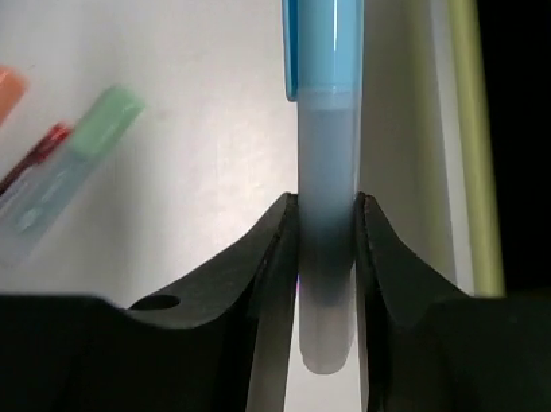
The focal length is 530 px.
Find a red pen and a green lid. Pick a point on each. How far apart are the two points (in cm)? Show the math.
Red pen: at (4, 190), depth ≈ 29.5 cm
Green lid: at (100, 129), depth ≈ 30.6 cm
Gap across the image ≈ 6.0 cm
Depth gap = 30.6 − 29.5 = 1.1 cm
Distance = √(gap across the image² + depth gap²) = √(6.0² + 1.1²) = 6.1 cm
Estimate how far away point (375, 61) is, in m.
0.398
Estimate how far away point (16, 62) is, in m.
0.308
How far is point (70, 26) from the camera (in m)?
0.321
